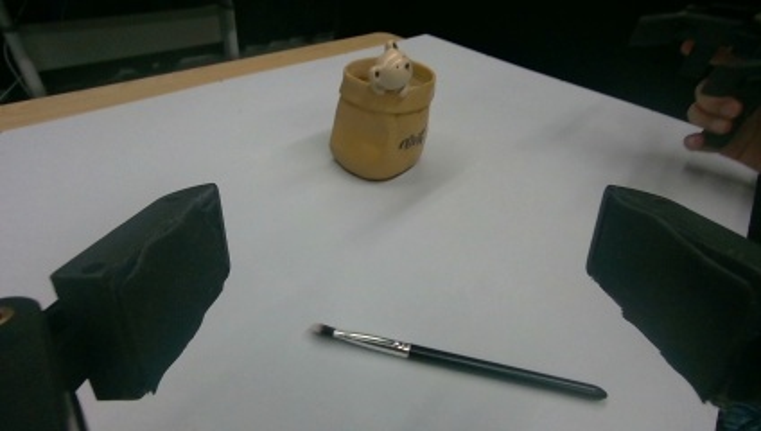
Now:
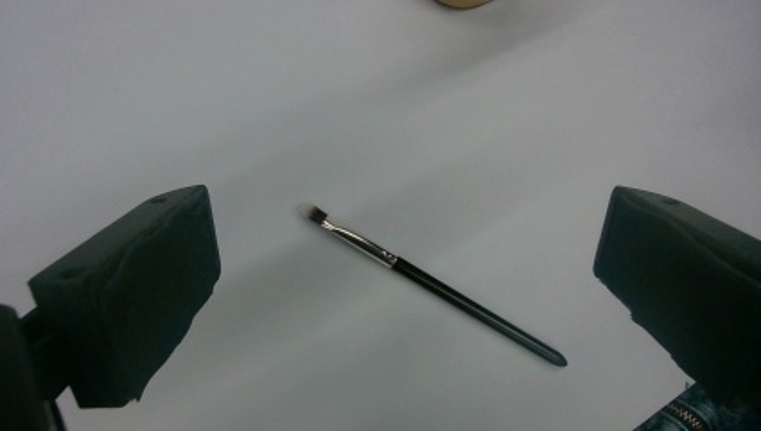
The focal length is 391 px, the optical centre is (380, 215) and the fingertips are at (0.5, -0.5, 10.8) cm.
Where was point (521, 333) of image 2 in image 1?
[554, 378]
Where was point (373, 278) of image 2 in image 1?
[396, 370]
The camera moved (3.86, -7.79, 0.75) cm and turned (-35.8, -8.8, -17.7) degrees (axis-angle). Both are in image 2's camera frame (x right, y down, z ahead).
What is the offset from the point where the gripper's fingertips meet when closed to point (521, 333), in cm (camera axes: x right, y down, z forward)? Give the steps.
Match in image 1: (554, 378)
Lens distortion: small
Without the rotation = (554, 378) rotated by (35.8, 8.8, 17.7) degrees = (591, 183)
Disparity in y = 183 - 333 = -150 px
Pixels from centre = 183 - 215 = -32 px
Depth = (focal length * move down - pixels from centre * move ahead) / disparity = (391 * (-7.79) - (-32) * 0.75) / (-150) = (-3045.89 - (-24)) / (-150) = -3021.89 / (-150) = 20.1 cm
Right of the camera = (x - centre x) * depth / focal length = (521 - 380) * 20.1 / 391 = 7.2 cm
Down from the camera = (y - centre y) * depth / focal length = (333 - 215) * 20.1 / 391 = 6.1 cm
Offset = (right, down, depth) - fingertips = (7.2, 6.1, 20.1) - (0.5, -0.5, 10.8) = (6.7, 6.6, 9.3) cm
Would the fingertips close on that exact spot? no
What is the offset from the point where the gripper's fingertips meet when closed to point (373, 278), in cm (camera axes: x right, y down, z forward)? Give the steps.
Match in image 1: (396, 370)
Lens distortion: small
Without the rotation = (396, 370) rotated by (35.8, 8.8, 17.7) degrees = (447, 127)
Disparity in y = 127 - 278 = -151 px
Pixels from centre = 127 - 215 = -88 px
Depth = (focal length * move down - pixels from centre * move ahead) / disparity = (391 * (-7.79) - (-88) * 0.75) / (-151) = (-3045.89 - (-66)) / (-151) = -2979.89 / (-151) = 19.7 cm
Right of the camera = (x - centre x) * depth / focal length = (373 - 380) * 19.7 / 391 = -0.4 cm
Down from the camera = (y - centre y) * depth / focal length = (278 - 215) * 19.7 / 391 = 3.2 cm
Offset = (right, down, depth) - fingertips = (-0.4, 3.2, 19.7) - (0.5, -0.5, 10.8) = (-0.9, 3.7, 8.9) cm
Would the fingertips close on that exact spot? no
